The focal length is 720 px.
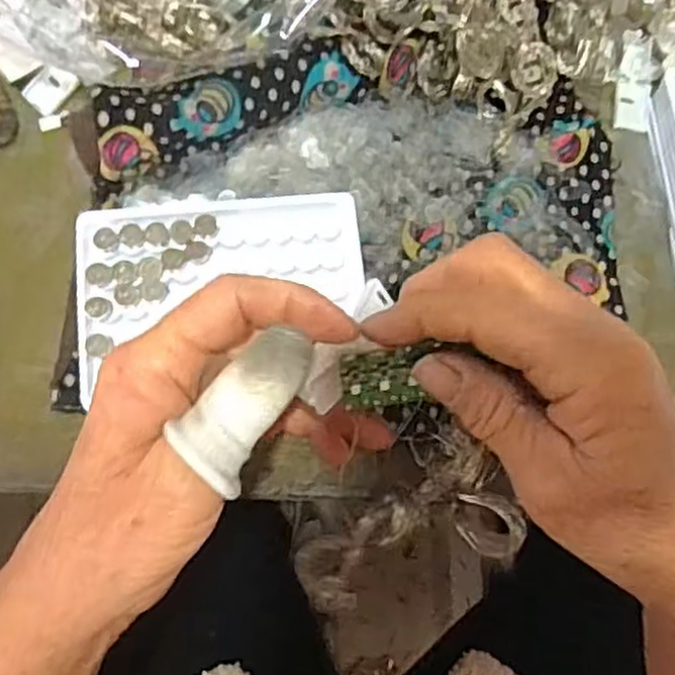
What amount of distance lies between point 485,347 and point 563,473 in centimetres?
4.4

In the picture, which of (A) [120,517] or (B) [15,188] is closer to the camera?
(A) [120,517]

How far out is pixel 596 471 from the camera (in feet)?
0.678

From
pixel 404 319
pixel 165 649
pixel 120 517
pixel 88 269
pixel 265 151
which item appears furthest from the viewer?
pixel 165 649

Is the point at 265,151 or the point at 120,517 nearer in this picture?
the point at 120,517

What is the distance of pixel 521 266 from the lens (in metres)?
0.234

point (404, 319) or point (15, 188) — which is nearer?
point (404, 319)

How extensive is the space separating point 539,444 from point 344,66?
23.0 centimetres

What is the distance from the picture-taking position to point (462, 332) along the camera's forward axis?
222 mm

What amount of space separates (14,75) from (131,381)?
0.820 feet

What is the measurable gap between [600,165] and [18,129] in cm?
31.0

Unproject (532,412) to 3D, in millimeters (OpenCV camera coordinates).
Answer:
(62, 24, 223)

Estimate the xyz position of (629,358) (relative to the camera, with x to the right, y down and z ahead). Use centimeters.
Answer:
(8.4, 0.6, 20.4)

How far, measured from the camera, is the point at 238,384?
0.744ft

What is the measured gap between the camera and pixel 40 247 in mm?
370

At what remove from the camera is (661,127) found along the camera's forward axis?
38.3 cm

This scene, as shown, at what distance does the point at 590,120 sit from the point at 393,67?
0.362 feet

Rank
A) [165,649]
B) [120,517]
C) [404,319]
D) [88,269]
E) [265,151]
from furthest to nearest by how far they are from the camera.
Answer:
[165,649], [265,151], [88,269], [404,319], [120,517]

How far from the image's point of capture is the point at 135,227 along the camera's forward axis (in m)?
0.338

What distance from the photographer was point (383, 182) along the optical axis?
37.6cm

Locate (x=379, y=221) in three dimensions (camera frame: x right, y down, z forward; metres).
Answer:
(0.022, -0.058, 0.370)

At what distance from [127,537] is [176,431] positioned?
34 millimetres

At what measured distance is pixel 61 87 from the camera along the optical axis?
1.296 feet
